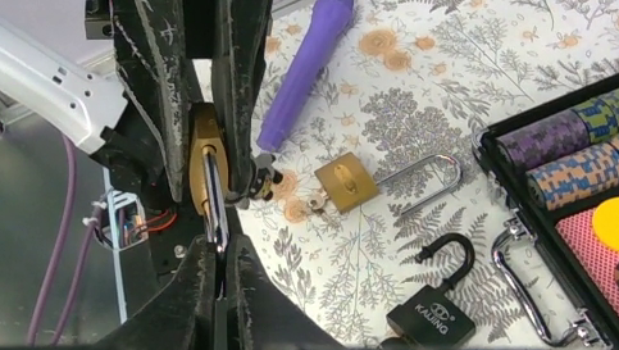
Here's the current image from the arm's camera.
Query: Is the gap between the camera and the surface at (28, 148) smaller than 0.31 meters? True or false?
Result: false
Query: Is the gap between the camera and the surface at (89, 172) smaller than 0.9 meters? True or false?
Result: true
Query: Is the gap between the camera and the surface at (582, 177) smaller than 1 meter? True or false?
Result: true
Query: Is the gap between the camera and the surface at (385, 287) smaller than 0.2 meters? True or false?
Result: false
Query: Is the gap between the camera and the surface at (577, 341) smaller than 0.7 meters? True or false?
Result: true
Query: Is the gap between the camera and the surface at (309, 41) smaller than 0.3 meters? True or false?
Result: false
